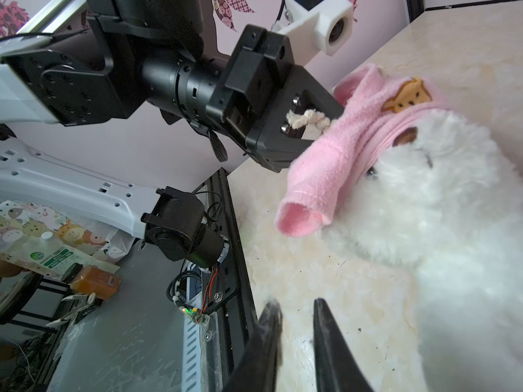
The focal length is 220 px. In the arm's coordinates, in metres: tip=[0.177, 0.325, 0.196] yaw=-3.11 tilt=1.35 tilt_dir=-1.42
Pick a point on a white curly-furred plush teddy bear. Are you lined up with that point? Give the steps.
White curly-furred plush teddy bear: pixel (507, 245)
Going straight down, the gripper lands at: (388, 384)
Error right in the picture ≈ 0.093 m
Error up in the picture ≈ 0.019 m
Picture right, in the arm's axes = (cos(yaw), sin(yaw)) = (cos(-3.11), sin(-3.11)) = (-1.000, -0.032)
Picture up, in the arm's axes = (-sin(yaw), cos(yaw)) = (0.032, -1.000)
Move = error right × picture right + error up × picture up = 0.093 × (-1.000, -0.032) + 0.019 × (0.032, -1.000) = (-0.092, -0.022) m
Target = tip + move = (0.177, 0.325) + (-0.092, -0.022) = (0.085, 0.303) m
Distance to move = √((-0.092)² + (-0.022)²) = 0.095 m
Lined up (within 0.02 m)? 0.095 ≥ 0.02, so no
